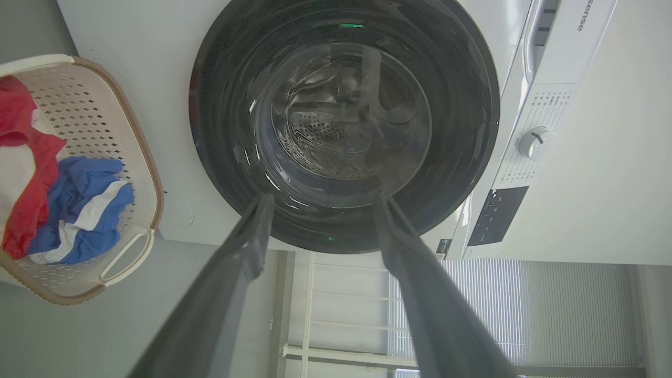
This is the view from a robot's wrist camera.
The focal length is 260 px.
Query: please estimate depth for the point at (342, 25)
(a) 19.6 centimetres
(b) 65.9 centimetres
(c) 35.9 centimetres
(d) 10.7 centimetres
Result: (c)
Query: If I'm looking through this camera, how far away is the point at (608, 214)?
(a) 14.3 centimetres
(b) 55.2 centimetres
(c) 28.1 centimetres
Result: (b)
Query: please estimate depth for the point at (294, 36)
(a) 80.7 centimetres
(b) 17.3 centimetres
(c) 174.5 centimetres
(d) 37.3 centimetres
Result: (d)
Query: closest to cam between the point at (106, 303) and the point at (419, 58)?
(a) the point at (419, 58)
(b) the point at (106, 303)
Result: (a)
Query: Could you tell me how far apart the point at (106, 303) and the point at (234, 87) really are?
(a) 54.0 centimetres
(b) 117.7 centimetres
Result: (a)
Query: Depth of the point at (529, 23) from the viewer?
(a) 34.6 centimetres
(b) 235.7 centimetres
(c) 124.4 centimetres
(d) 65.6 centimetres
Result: (a)
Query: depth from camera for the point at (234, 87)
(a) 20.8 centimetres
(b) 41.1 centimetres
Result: (b)
